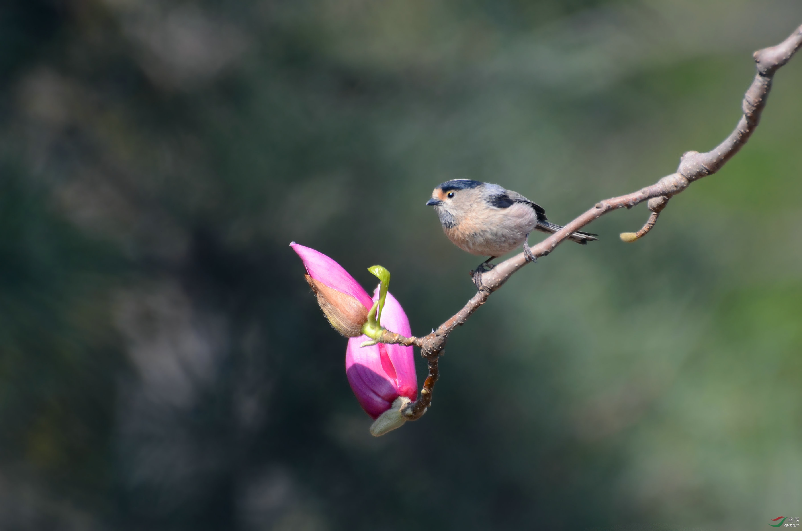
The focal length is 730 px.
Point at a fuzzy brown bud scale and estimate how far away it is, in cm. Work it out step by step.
Pixel: (339, 308)
Opposite edges: (304, 275), (361, 330)
Size in pixels = sqrt((361 - 304)^2 + (330 - 275)^2) = 79 px
Actual size ≈ 4.0 cm
Depth = focal length * actual size / size in pixels = 730 * 4.0 / 79 = 37.0 cm
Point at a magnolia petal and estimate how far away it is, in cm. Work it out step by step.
Pixel: (382, 365)
Opposite edges: (373, 416), (394, 298)
Size in pixels = sqrt((394 - 373)^2 + (416 - 298)^2) = 120 px
Actual size ≈ 6.6 cm
Depth = focal length * actual size / size in pixels = 730 * 6.6 / 120 = 40.1 cm
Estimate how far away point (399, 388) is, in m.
0.40
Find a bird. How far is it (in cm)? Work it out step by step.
Pixel: (490, 220)
Opposite edges: (426, 203), (597, 238)
Size in pixels = sqrt((597 - 426)^2 + (238 - 203)^2) = 175 px
Actual size ≈ 11.6 cm
Depth = focal length * actual size / size in pixels = 730 * 11.6 / 175 = 48.4 cm
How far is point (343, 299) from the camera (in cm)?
36.9
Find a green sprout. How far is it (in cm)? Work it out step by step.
Pixel: (377, 307)
Opposite edges: (370, 344), (382, 267)
Size in pixels = sqrt((382 - 370)^2 + (344 - 267)^2) = 78 px
Actual size ≈ 4.1 cm
Depth = focal length * actual size / size in pixels = 730 * 4.1 / 78 = 38.4 cm
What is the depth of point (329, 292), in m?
0.37
